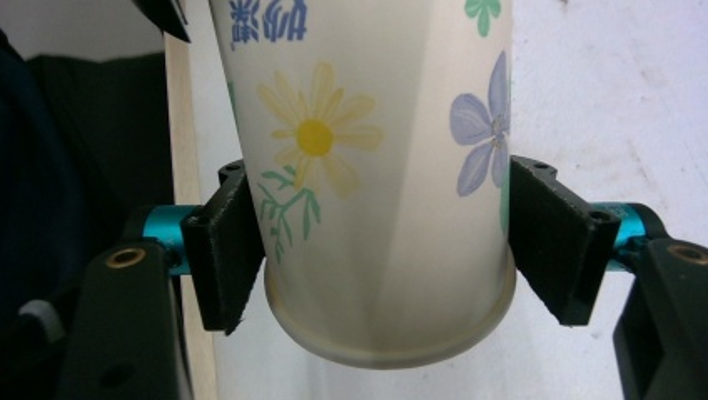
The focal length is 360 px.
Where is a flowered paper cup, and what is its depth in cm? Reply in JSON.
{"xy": [368, 167], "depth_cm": 6.8}
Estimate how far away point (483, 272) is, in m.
0.082
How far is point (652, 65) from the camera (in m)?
0.247
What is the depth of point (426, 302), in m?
0.077
